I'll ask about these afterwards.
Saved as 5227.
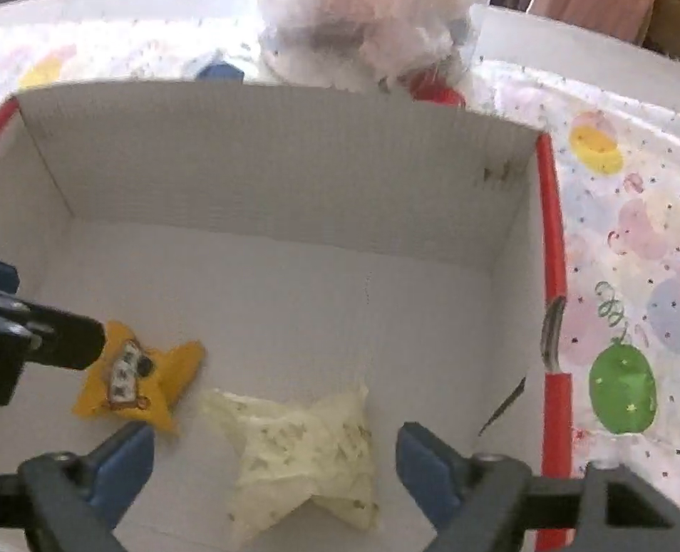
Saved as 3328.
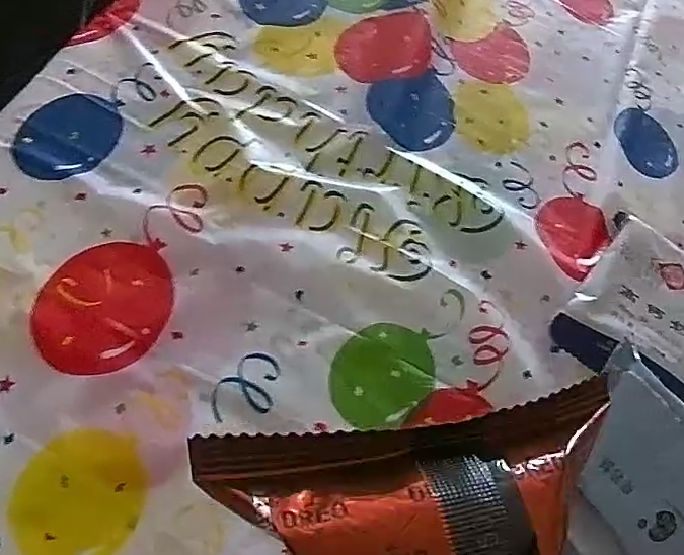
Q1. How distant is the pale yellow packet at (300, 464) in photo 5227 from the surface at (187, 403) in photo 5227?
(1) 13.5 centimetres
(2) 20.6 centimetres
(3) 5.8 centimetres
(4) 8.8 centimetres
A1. (4) 8.8 centimetres

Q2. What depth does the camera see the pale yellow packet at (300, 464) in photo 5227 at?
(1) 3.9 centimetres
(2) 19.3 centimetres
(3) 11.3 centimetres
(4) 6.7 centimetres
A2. (2) 19.3 centimetres

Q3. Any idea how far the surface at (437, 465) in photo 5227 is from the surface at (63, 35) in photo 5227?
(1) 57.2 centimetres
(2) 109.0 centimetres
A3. (1) 57.2 centimetres

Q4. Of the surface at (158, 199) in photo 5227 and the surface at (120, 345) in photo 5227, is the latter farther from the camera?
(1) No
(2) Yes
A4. (1) No

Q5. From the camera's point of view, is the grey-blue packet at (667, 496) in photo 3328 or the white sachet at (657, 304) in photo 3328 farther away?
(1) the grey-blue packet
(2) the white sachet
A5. (2) the white sachet

